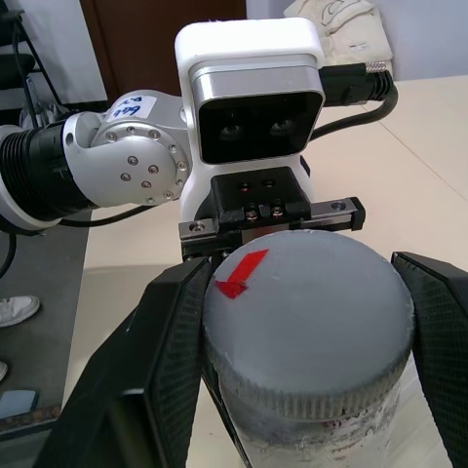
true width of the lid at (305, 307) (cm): 4.5
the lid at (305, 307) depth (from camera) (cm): 8.5
